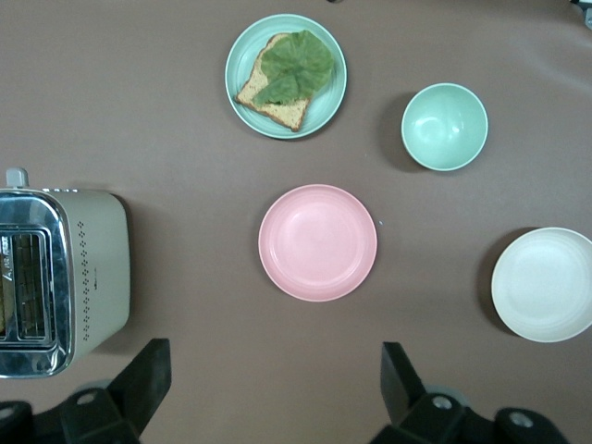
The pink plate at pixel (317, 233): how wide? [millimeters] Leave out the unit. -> 201
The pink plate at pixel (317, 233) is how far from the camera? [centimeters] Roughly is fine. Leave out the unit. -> 63
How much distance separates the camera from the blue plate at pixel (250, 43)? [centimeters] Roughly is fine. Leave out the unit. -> 60
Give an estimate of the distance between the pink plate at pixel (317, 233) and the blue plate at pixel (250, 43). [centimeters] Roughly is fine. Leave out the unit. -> 34
